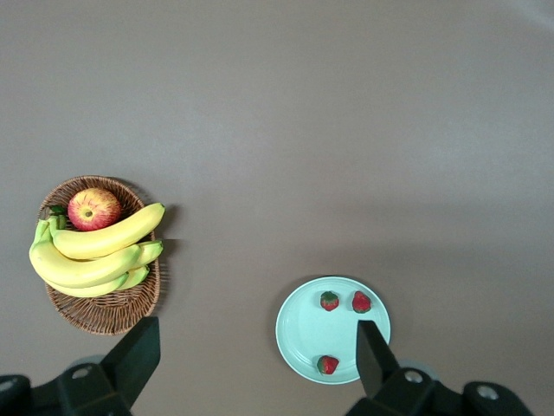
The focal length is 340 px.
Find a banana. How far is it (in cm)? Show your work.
Location: (75, 244)
Edge pixels: (56, 247), (158, 223)
Size in pixels = sqrt((158 - 56)**2 + (247 - 223)**2) = 105 px
Real size ~ 16.0 cm
Depth = focal length * real size / size in pixels = 340 * 16.0 / 105 = 51.8 cm
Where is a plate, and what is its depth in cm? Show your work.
Location: (310, 333)
Edge pixels: (295, 371), (366, 286)
Size in pixels = sqrt((366 - 295)**2 + (371 - 286)**2) = 111 px
Real size ~ 20.1 cm
Depth = focal length * real size / size in pixels = 340 * 20.1 / 111 = 61.6 cm
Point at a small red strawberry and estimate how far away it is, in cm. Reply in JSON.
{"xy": [360, 302], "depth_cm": 57.6}
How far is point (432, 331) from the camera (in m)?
0.60
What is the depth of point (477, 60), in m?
0.55
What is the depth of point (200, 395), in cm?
63.2
